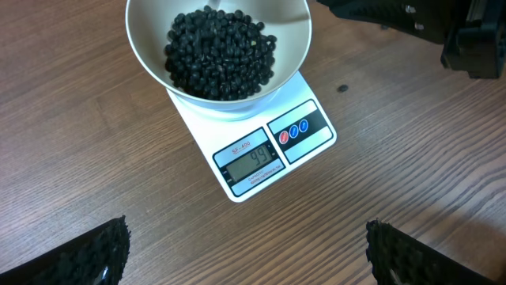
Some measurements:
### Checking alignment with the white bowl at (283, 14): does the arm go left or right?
right

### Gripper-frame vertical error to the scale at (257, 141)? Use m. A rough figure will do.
0.06 meters down

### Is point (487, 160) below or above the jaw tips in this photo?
above

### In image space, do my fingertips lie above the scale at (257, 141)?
no

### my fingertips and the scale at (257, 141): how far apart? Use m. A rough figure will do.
about 0.20 meters

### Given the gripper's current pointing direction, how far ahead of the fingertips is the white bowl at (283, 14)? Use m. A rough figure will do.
about 0.24 meters

